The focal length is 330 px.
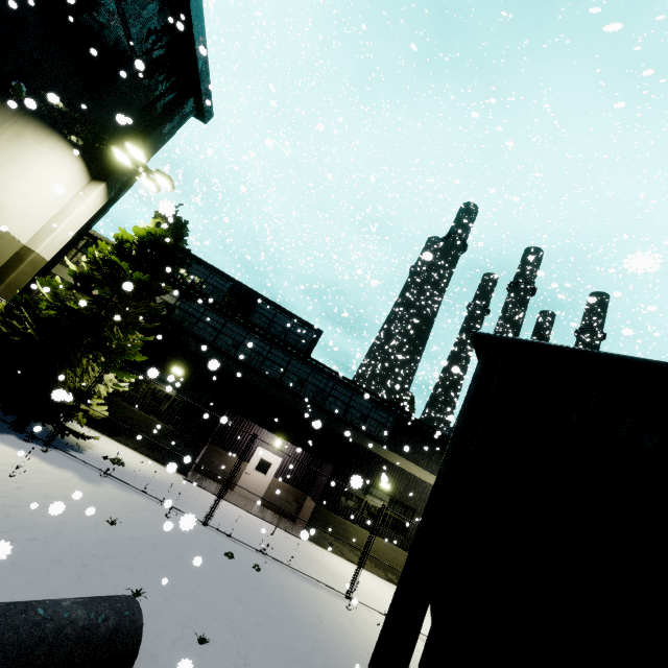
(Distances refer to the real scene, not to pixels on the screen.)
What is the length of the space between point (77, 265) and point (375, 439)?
17.2 m

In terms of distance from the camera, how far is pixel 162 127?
15.2 meters

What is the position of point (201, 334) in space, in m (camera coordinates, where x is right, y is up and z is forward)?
(-6.70, -0.03, 16.95)

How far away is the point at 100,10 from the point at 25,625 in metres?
15.7

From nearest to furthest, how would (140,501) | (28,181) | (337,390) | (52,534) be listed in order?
1. (52,534)
2. (140,501)
3. (28,181)
4. (337,390)

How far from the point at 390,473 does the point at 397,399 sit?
22967 millimetres

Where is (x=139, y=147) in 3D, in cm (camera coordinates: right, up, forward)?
(-714, 683, 1225)

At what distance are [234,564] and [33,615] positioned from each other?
624 centimetres

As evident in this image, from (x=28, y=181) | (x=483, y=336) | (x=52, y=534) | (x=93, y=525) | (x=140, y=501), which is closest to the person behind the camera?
(x=483, y=336)

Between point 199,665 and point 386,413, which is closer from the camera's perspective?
point 199,665

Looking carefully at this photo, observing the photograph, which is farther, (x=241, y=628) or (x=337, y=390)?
(x=337, y=390)

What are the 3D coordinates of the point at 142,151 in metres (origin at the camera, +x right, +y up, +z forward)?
(-7.03, 6.69, 12.27)

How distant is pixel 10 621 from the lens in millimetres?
3525

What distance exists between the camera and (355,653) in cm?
786

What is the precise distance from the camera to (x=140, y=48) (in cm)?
1255

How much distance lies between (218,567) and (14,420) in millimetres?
8084

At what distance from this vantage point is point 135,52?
12445 mm

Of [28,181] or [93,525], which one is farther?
[28,181]

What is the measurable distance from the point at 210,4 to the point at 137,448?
56.1 ft

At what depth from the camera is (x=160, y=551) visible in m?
7.66

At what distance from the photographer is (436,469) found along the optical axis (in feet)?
59.9

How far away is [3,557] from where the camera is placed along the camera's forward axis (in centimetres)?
261

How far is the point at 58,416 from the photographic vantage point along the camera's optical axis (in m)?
10.8
